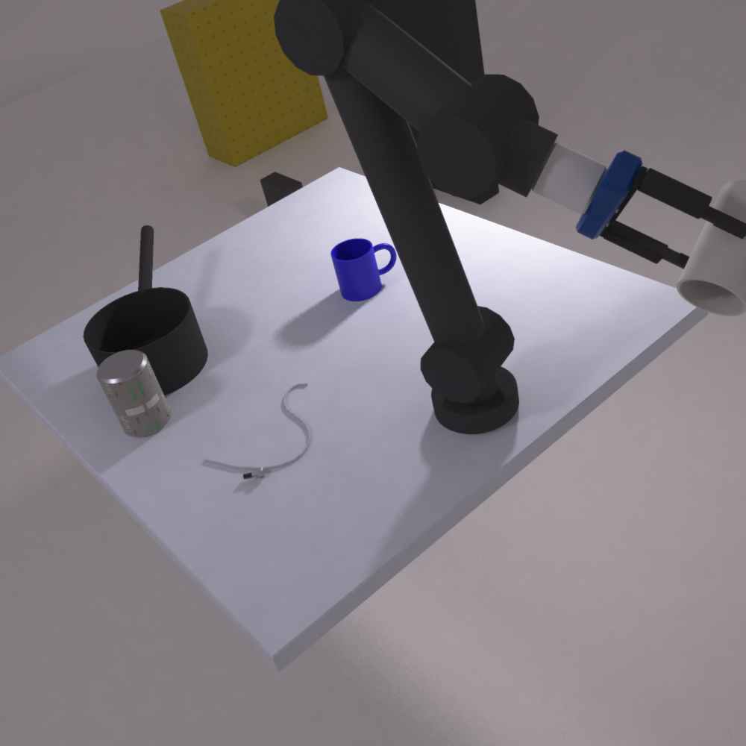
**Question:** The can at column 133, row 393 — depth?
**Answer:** 1.26 meters.

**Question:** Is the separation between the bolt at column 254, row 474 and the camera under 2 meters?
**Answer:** Yep.

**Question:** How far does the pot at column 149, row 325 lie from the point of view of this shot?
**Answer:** 1.48 meters.

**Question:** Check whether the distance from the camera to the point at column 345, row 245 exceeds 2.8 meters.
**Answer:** Nope.

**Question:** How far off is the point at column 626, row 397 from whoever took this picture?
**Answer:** 2.39 meters.

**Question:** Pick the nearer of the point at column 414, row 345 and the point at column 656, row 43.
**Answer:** The point at column 414, row 345.

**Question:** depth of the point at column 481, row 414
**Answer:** 1.15 meters.

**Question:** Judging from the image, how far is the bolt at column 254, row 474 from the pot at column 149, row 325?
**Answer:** 0.42 meters.

